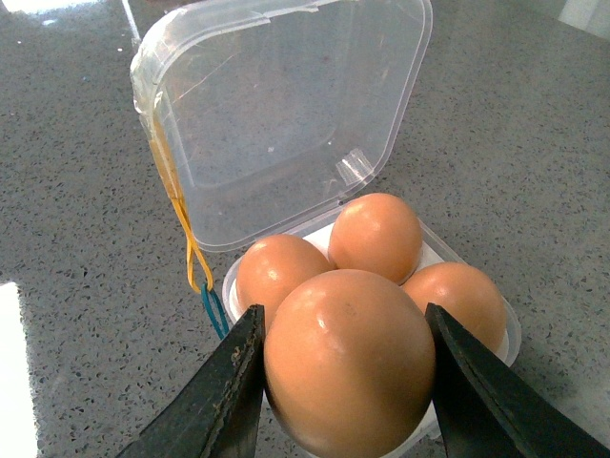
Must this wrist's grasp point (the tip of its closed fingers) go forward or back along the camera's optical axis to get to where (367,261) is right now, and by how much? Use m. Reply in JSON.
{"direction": "forward", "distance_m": 0.060}

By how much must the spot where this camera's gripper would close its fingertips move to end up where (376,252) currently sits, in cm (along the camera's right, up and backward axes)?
(2.2, 1.5, -5.8)

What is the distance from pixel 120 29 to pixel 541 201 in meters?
0.465

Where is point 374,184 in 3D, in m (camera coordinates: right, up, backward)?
(0.047, 0.034, -0.260)

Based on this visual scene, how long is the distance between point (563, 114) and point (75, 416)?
39.5 cm

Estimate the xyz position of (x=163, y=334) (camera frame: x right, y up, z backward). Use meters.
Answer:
(-0.071, -0.050, -0.188)

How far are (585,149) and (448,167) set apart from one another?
0.361 ft

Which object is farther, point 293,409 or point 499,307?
point 499,307

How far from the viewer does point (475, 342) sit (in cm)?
8.3

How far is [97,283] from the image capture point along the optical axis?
0.208 meters

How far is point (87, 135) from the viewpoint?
300mm

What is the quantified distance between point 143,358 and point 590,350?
0.700ft

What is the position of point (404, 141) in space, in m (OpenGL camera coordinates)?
(0.076, 0.071, -0.292)

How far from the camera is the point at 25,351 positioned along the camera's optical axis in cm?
18.3

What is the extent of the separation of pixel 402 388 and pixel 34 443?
0.544 feet

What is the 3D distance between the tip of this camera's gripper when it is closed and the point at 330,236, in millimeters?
79

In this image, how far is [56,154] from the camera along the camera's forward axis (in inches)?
11.23

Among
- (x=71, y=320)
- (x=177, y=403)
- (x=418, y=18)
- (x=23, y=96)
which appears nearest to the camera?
(x=177, y=403)

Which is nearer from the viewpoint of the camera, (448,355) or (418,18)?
(448,355)

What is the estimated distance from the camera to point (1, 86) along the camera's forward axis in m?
0.352

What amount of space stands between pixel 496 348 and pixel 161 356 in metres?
0.146

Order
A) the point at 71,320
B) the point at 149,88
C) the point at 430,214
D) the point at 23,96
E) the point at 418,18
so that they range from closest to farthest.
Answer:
the point at 149,88
the point at 418,18
the point at 71,320
the point at 430,214
the point at 23,96

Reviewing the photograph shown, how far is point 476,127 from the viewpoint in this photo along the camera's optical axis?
0.304 m

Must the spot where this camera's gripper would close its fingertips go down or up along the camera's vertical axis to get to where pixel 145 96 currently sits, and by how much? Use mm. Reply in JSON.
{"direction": "up", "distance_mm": 59}

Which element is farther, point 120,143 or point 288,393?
point 120,143

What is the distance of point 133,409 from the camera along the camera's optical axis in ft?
0.541

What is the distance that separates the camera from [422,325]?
8.3cm
